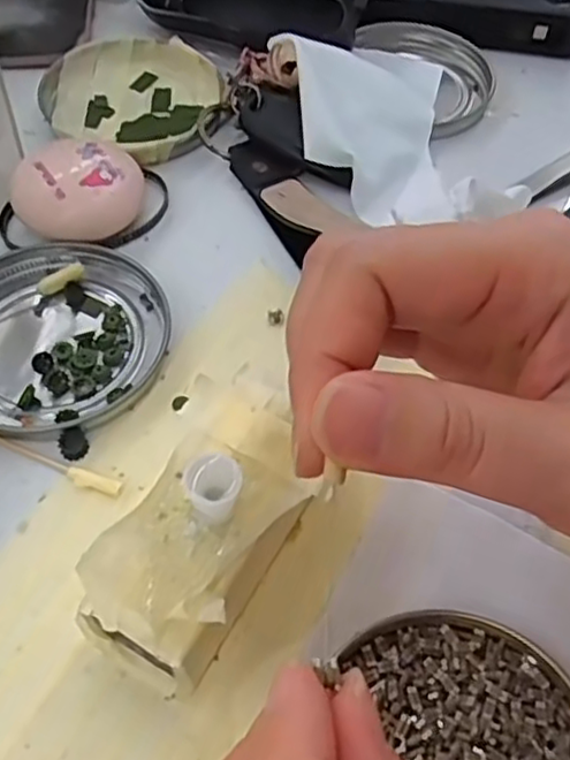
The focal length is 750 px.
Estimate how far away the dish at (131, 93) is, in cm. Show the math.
Opposite edges: (38, 96), (224, 96)
Physical size ≈ 8.4 cm
Size in pixels = 224 - 38 = 186 px
Distance from the camera = focal length × physical size / size in pixels = 750 × 8.4 / 186 = 33.9 cm
